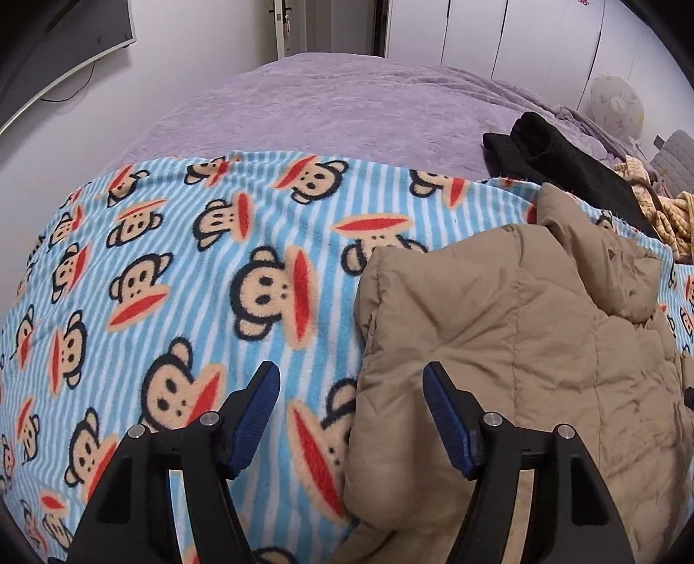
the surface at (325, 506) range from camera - 0.12m
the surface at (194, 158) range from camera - 0.31m
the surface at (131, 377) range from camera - 0.15m
